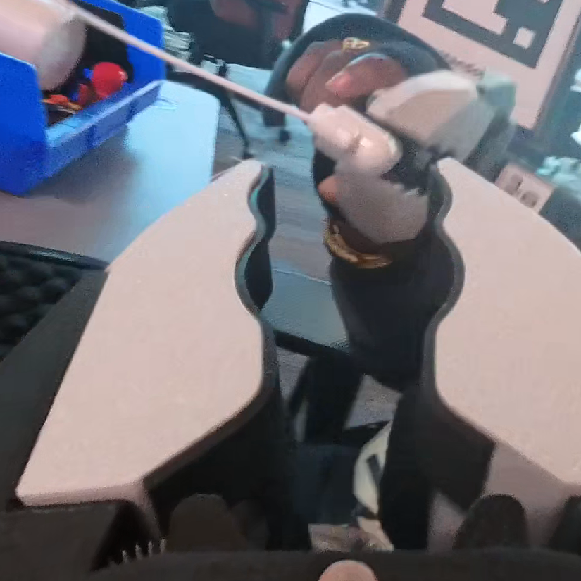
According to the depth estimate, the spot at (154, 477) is 6.9 centimetres from the camera.
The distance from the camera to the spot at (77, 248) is 39.5 centimetres.
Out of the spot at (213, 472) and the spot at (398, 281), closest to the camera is the spot at (213, 472).
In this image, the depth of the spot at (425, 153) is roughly 17.7 centimetres.
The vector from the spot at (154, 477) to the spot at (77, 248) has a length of 35.2 centimetres.
